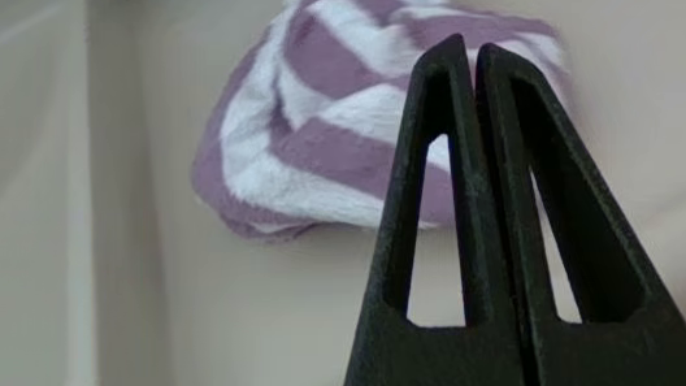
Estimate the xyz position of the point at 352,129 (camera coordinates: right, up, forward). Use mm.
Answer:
(5, 29, 377)

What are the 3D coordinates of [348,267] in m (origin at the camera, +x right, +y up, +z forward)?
(0.004, -0.035, 0.416)

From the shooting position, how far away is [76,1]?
55.5 centimetres

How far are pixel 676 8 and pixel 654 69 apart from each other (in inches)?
1.61

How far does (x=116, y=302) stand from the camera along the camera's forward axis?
0.417m

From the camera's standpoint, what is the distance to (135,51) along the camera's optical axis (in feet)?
1.939

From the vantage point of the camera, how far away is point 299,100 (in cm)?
39.3

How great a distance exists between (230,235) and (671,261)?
0.228 metres

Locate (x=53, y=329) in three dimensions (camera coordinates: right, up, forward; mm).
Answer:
(-174, -81, 539)

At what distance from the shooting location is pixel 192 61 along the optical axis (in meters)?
0.553

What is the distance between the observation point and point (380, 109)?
1.224ft

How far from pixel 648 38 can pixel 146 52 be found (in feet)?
1.123

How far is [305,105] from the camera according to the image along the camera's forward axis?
390 millimetres

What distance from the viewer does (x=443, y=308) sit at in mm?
374

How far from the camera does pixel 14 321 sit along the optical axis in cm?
56.6

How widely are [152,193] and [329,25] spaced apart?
16.9 cm
